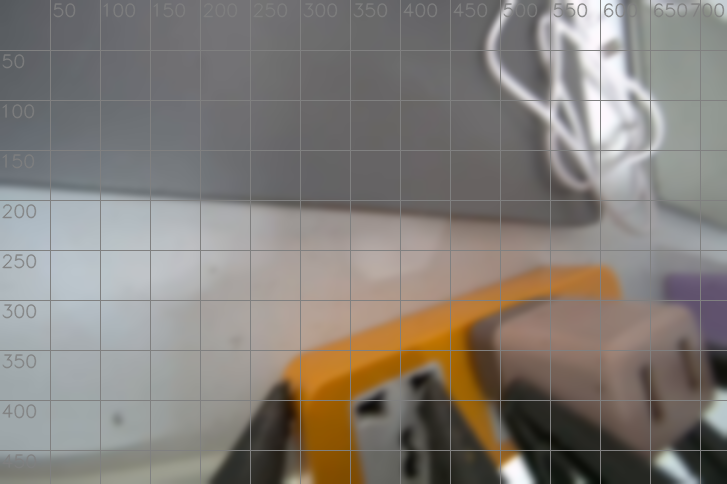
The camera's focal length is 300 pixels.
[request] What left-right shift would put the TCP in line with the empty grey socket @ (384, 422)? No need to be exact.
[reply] Right: 1 centimetre.
